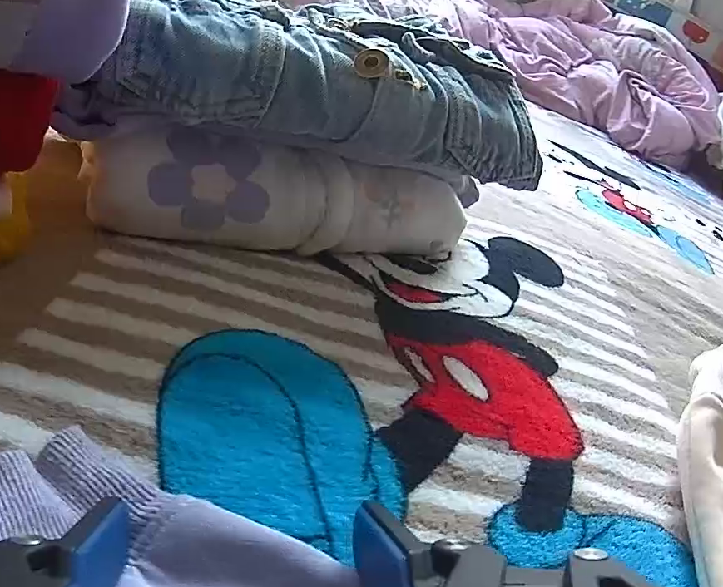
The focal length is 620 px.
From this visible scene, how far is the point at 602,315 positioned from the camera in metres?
0.371

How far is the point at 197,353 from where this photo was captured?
21.7cm

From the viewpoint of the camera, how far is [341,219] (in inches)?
12.00

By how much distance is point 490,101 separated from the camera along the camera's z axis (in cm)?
30.6

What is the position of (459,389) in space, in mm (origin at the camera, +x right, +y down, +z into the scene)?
(41, 38, 251)

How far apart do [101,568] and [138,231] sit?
19.5cm

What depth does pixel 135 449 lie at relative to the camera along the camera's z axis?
169mm

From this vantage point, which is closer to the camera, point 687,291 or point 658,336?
point 658,336

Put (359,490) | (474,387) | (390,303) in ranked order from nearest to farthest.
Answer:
1. (359,490)
2. (474,387)
3. (390,303)

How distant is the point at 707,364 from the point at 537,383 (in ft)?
0.291

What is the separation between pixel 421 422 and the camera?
22.5 centimetres

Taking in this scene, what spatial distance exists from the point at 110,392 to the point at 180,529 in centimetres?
7.2

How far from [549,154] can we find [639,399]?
0.564 m

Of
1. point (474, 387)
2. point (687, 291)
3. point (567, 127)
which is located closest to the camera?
point (474, 387)

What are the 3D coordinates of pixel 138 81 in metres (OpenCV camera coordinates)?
(-0.083, -0.085, 0.223)

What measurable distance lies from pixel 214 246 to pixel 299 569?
19.1 centimetres

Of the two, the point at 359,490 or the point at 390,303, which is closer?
the point at 359,490

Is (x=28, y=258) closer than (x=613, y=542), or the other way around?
(x=613, y=542)

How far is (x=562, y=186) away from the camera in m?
0.658

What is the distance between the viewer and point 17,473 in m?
0.129

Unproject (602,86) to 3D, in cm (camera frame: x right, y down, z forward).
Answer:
(54.8, -46.6, 126.0)

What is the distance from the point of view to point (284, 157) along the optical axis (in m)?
0.278

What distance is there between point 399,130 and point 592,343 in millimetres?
161
